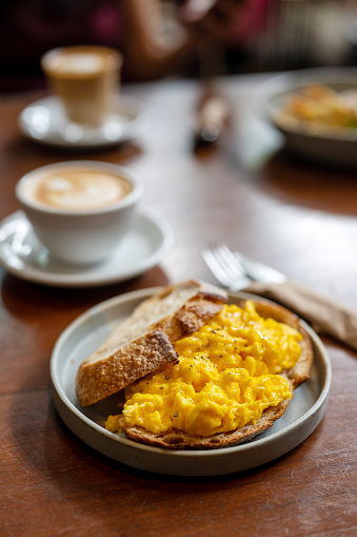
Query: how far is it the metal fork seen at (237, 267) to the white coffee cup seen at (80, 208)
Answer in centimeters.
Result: ~14.6 cm
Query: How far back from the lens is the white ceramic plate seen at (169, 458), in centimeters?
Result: ~56.4 cm
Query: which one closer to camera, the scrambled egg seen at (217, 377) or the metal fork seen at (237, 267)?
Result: the scrambled egg
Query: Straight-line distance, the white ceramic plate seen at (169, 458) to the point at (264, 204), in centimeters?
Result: ~48.1 cm
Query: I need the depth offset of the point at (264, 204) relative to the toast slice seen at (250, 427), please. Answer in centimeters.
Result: ~41.7 cm
